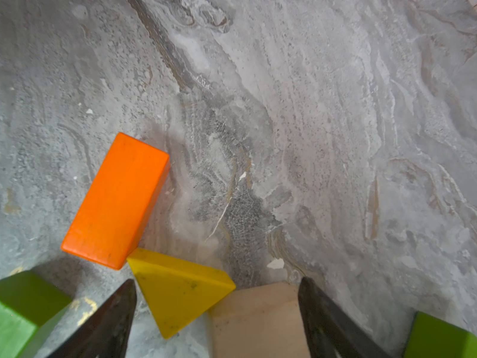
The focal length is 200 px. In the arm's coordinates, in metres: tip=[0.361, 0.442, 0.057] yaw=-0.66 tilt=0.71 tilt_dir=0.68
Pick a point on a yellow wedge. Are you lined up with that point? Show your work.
Yellow wedge: at (179, 288)
Spot straight below the gripper: (216, 284)
Gap right in the image ≈ -0.019 m
Gap up in the image ≈ 0.000 m
Image right, in the arm's axes = (cos(yaw), sin(yaw)) = (cos(-0.66), sin(-0.66)) = (0.790, -0.613)
Image up, in the arm's axes = (-sin(yaw), cos(yaw)) = (0.613, 0.790)
Move = gap right × image right + gap up × image up = -0.019 × (0.790, -0.613) + 0.000 × (0.613, 0.790) = (-0.015, 0.012) m
New position = tip + move = (0.361, 0.442) + (-0.015, 0.012) = (0.346, 0.454) m
Distance to move = √((-0.015)² + 0.012²) = 0.019 m
Lined up (within 0.02 m)? 0.019 < 0.02, so yes
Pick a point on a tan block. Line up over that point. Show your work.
Tan block: at (253, 319)
Spot straight below the gripper: (216, 284)
Gap right in the image ≈ 0.020 m
Gap up in the image ≈ -0.016 m
Image right, in the arm's axes = (cos(yaw), sin(yaw)) = (cos(-0.66), sin(-0.66)) = (0.790, -0.613)
Image up, in the arm's axes = (-sin(yaw), cos(yaw)) = (0.613, 0.790)
Move = gap right × image right + gap up × image up = 0.020 × (0.790, -0.613) + (-0.016) × (0.613, 0.790) = (0.006, -0.025) m
New position = tip + move = (0.361, 0.442) + (0.006, -0.025) = (0.367, 0.417) m
Distance to move = √(0.006² + (-0.025)²) = 0.026 m
Lined up before the move (within 0.02 m)? 0.026 ≥ 0.02, so no
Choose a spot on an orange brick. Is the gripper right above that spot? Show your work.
Orange brick: at (118, 201)
Spot straight below the gripper: (216, 284)
Gap right in the image ≈ -0.051 m
Gap up in the image ≈ 0.040 m
Image right, in the arm's axes = (cos(yaw), sin(yaw)) = (cos(-0.66), sin(-0.66)) = (0.790, -0.613)
Image up, in the arm's axes = (-sin(yaw), cos(yaw)) = (0.613, 0.790)
Move = gap right × image right + gap up × image up = -0.051 × (0.790, -0.613) + 0.040 × (0.613, 0.790) = (-0.016, 0.063) m
New position = tip + move = (0.361, 0.442) + (-0.016, 0.063) = (0.345, 0.505) m
Distance to move = √((-0.016)² + 0.063²) = 0.065 m
Lined up (within 0.02 m)? 0.065 ≥ 0.02, so no
